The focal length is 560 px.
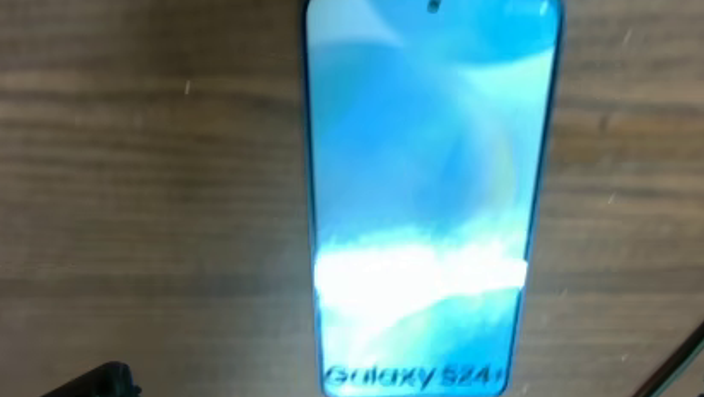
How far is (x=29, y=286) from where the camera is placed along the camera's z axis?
213 millimetres

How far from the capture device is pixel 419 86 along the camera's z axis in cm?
16.4

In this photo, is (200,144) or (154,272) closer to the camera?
(200,144)

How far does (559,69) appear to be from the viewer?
0.555 feet

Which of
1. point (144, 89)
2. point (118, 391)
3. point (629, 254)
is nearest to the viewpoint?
point (118, 391)

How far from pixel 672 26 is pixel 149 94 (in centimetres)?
16.3

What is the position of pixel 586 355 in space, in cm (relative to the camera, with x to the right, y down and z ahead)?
(9.7, 6.5, 22.1)

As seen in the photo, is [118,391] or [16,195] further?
[16,195]

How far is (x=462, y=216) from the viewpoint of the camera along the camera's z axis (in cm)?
18.4

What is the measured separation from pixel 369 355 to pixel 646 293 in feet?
0.362

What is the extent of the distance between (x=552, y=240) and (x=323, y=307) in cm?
8.7

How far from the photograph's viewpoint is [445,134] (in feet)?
0.560

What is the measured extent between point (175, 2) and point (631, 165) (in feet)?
0.507

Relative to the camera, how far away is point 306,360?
0.226 meters

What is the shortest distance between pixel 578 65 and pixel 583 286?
0.086 m

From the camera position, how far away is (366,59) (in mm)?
162

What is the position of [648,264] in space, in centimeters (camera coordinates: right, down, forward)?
(11.2, 2.5, 20.0)

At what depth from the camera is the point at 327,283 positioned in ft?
0.650

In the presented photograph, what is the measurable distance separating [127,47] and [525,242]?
0.463 feet

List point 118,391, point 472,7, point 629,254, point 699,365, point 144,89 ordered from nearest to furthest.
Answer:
point 118,391 → point 472,7 → point 144,89 → point 629,254 → point 699,365

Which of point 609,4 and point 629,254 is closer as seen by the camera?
point 609,4

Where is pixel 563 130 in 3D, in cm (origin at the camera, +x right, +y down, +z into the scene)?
(7.0, -2.2, 17.8)

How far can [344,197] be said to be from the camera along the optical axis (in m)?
0.182
